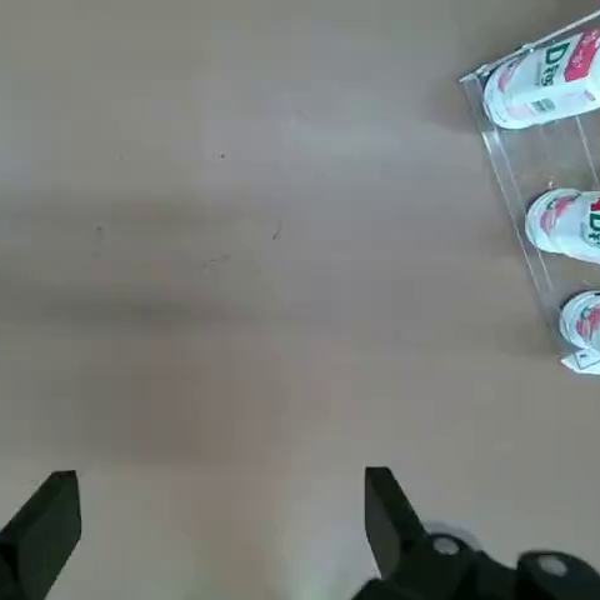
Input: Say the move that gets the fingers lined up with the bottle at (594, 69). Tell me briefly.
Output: 24.6 cm right and 19.5 cm up, then it's aligned.
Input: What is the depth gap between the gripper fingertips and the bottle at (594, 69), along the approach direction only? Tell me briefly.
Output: It's 20.4 cm.
